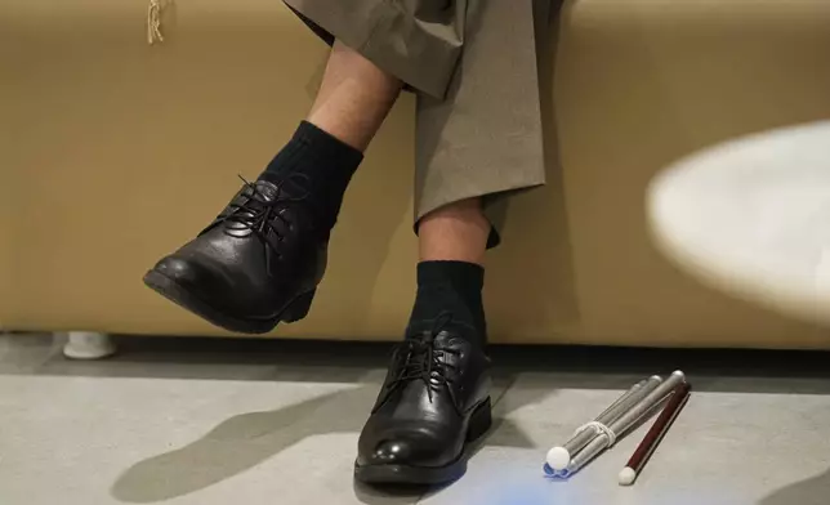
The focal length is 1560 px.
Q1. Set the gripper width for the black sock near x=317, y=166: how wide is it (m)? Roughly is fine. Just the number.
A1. 0.1

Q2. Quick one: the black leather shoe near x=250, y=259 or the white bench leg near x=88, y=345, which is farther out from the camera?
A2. white bench leg

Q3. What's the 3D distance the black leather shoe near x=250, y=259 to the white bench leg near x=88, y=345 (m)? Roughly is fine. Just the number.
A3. 0.6

